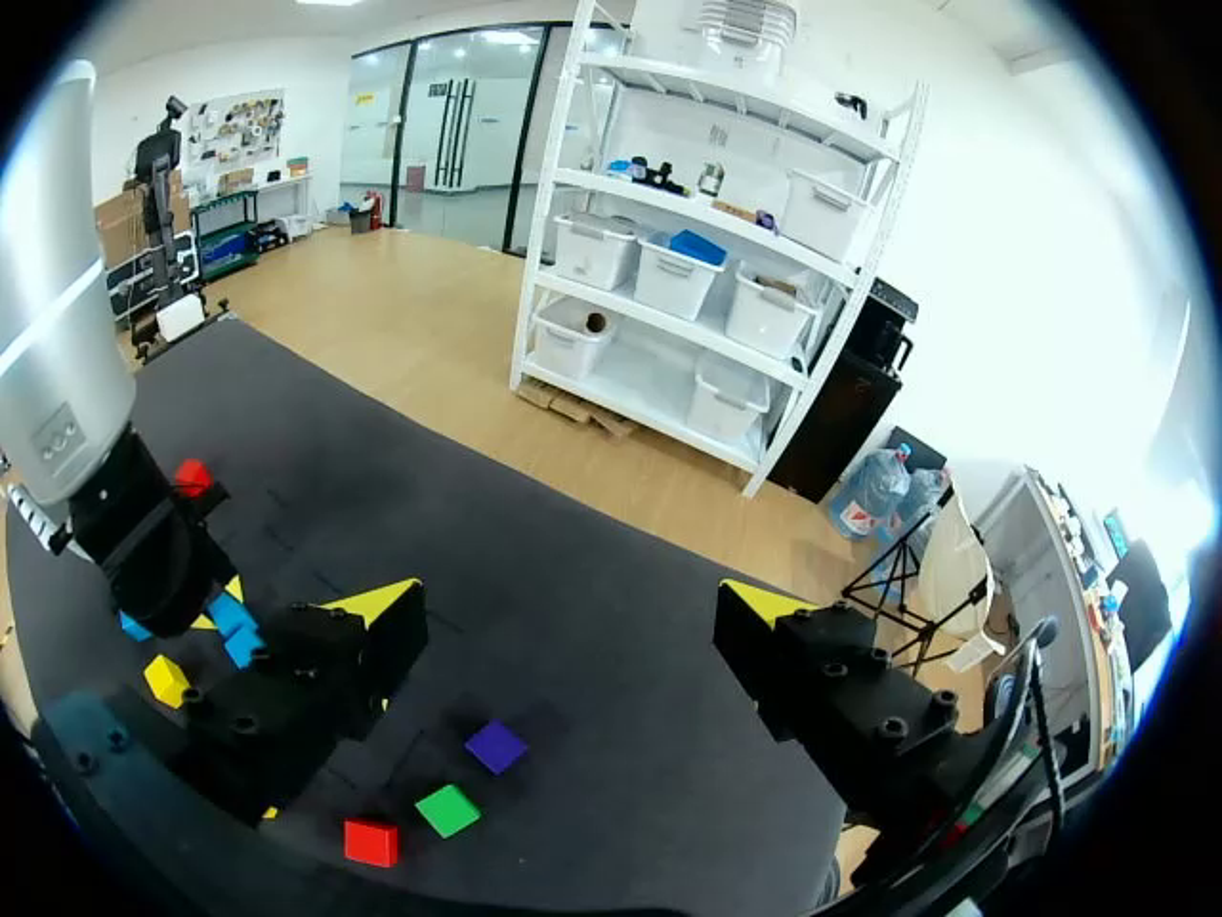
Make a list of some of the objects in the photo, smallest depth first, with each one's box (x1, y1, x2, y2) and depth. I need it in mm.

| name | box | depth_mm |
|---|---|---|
| yellow block | [722, 579, 813, 629] | 88 |
| purple block | [466, 720, 527, 776] | 205 |
| white plastic bin | [779, 168, 871, 262] | 895 |
| white metal shelf | [556, 168, 857, 288] | 1093 |
| white plastic bin | [726, 264, 821, 359] | 1190 |
| white plastic bin | [634, 235, 726, 321] | 1239 |
| white metal shelf | [537, 269, 808, 390] | 1284 |
| white plastic bin | [554, 214, 638, 290] | 1285 |
| large plastic water bottle | [829, 443, 911, 541] | 1314 |
| white plastic bin | [687, 352, 769, 443] | 1393 |
| white plastic bin | [533, 298, 619, 378] | 1511 |
| white metal shelf | [523, 336, 762, 474] | 1709 |

